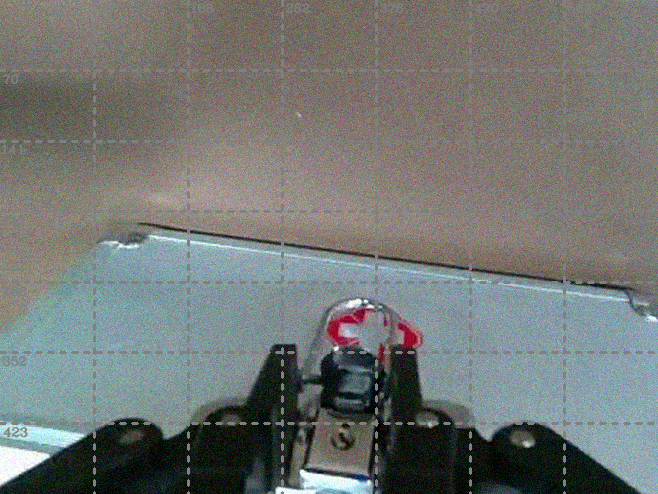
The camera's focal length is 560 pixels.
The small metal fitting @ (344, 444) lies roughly 23 millimetres from the fingertips.
